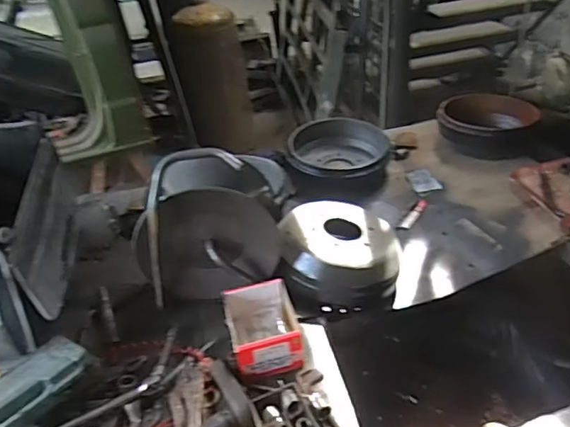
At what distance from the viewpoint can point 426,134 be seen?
1640 millimetres

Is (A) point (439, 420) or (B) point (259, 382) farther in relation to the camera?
(A) point (439, 420)

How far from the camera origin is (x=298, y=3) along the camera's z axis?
9.146ft

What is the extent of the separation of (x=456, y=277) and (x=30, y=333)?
0.867 metres

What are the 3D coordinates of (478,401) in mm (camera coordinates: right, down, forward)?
(573, 557, 1562)

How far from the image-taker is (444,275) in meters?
1.215

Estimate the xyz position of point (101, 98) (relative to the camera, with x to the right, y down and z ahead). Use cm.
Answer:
(-60.2, -38.3, 183.5)

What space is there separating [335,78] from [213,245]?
123.1 centimetres

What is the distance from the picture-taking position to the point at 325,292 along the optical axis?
1138mm

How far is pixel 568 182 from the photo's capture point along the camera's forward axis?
4.366 ft

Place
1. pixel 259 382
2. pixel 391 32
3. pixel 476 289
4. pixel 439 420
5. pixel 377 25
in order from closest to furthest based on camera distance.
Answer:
pixel 259 382 → pixel 439 420 → pixel 476 289 → pixel 391 32 → pixel 377 25

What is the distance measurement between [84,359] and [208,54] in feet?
5.790

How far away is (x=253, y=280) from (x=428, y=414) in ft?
2.594

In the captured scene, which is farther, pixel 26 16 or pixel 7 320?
pixel 26 16

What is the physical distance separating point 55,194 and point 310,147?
0.749 m

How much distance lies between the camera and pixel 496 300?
1.694m

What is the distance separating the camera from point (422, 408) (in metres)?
1.554

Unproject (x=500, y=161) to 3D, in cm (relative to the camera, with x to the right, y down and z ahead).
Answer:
(60.2, -14.5, 146.5)

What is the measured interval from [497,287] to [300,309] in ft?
2.890

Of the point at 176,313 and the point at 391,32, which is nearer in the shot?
the point at 176,313

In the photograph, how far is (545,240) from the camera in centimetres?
120.5

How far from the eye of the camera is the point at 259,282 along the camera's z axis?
3.570 ft

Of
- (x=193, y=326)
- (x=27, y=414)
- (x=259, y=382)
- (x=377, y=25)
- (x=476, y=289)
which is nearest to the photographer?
(x=27, y=414)
